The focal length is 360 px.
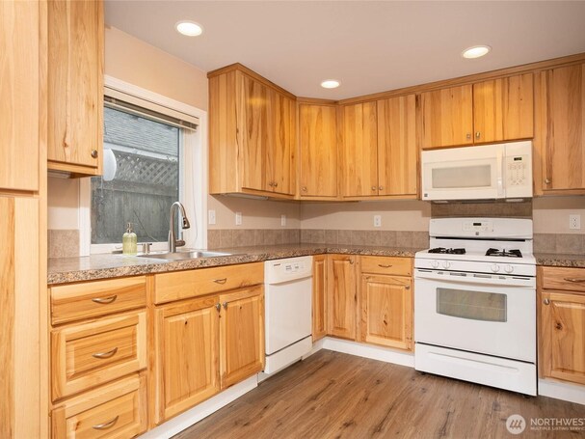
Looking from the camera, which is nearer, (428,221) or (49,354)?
(49,354)

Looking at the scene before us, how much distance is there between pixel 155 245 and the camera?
245cm

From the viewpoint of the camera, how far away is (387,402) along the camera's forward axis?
2.21 m

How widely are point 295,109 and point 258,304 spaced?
1782 mm

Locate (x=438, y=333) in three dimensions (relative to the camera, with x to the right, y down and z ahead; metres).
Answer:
(1.04, 0.81, 2.54)

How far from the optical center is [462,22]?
199 cm

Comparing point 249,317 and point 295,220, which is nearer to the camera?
point 249,317

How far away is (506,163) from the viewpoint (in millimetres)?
2530

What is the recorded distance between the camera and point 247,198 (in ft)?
10.0

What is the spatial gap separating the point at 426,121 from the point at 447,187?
1.90 ft

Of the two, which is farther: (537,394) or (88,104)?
(537,394)

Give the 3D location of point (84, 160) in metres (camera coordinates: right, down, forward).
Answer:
(-0.96, -0.27, 1.64)

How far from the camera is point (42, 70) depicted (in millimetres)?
1353

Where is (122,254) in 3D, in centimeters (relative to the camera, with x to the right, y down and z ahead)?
(-101, 21, 213)

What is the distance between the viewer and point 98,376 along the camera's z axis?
1.47 metres

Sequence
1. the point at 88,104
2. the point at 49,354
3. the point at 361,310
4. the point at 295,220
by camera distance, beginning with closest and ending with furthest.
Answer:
1. the point at 49,354
2. the point at 88,104
3. the point at 361,310
4. the point at 295,220

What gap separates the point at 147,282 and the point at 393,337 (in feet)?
6.26

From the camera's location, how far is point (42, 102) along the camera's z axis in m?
1.34

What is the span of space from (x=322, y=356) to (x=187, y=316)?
4.99ft

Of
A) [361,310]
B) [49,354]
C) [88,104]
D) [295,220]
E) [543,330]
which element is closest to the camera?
[49,354]

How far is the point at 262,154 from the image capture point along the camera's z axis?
277 cm

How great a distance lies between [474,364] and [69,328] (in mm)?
2387

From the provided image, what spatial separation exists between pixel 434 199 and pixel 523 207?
69 cm
